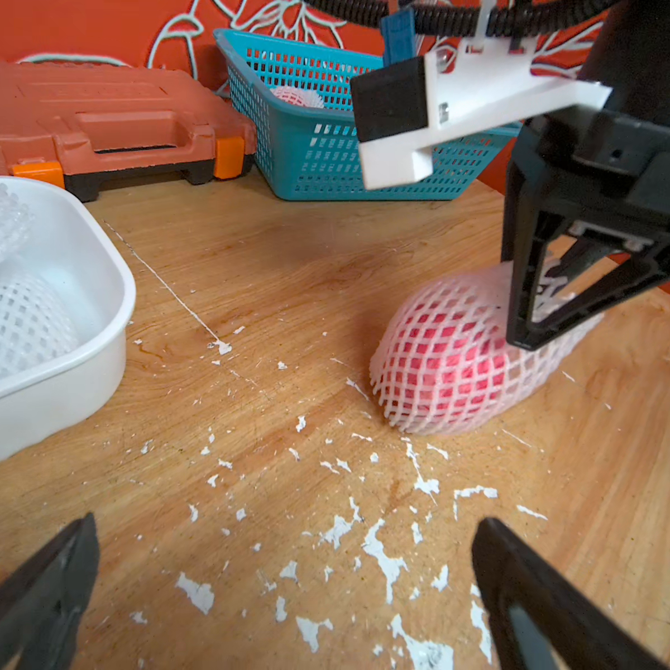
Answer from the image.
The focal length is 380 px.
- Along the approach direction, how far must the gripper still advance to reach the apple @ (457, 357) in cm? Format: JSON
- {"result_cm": 11.5}
